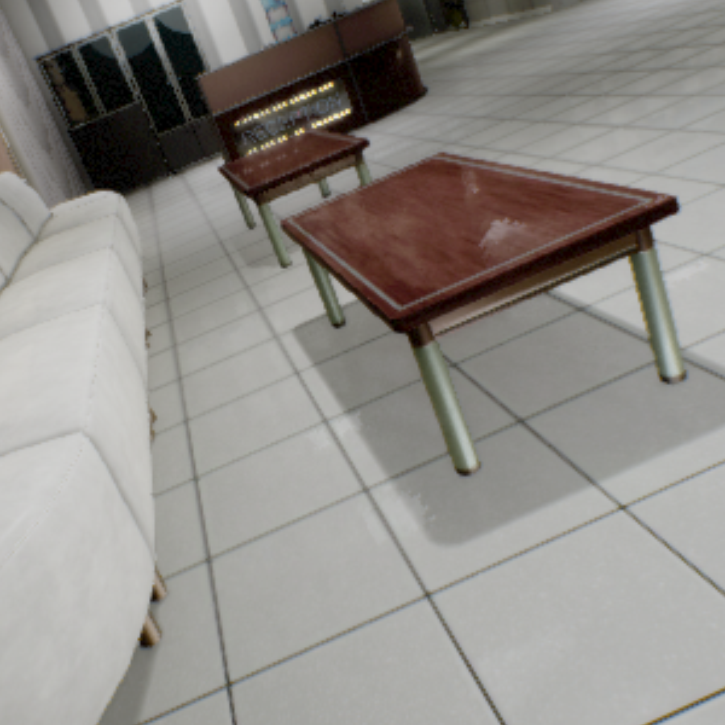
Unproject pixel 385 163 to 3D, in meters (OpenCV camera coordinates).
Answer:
(0.16, -1.69, 6.43)

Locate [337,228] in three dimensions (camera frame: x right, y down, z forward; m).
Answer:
(-0.11, -0.52, 2.94)

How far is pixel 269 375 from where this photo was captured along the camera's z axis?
330cm

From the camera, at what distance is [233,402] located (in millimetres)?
3175

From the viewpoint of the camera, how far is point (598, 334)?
2.71 metres

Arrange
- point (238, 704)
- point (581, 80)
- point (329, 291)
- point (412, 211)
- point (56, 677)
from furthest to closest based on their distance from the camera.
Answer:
point (581, 80) > point (329, 291) > point (412, 211) > point (238, 704) > point (56, 677)

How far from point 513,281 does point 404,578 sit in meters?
0.78

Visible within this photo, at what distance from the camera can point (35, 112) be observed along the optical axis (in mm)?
8703

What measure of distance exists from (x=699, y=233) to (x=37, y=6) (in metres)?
10.1

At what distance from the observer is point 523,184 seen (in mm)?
2620

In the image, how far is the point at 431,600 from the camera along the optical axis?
6.10 ft

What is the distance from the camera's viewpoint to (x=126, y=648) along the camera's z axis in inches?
67.1

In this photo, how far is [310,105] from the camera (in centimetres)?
827

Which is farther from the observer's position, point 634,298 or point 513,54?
point 513,54

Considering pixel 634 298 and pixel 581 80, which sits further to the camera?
pixel 581 80

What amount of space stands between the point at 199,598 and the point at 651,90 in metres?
4.83

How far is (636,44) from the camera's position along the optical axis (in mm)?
7227

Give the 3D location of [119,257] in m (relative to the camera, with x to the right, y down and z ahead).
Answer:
(-1.35, -0.59, 4.09)

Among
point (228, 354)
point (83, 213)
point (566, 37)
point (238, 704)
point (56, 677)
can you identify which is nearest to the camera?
point (56, 677)

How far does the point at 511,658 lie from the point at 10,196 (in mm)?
4850

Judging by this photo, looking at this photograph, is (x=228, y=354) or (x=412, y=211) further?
(x=228, y=354)

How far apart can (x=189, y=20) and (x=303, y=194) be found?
533 centimetres

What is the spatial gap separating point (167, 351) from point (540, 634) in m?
2.78
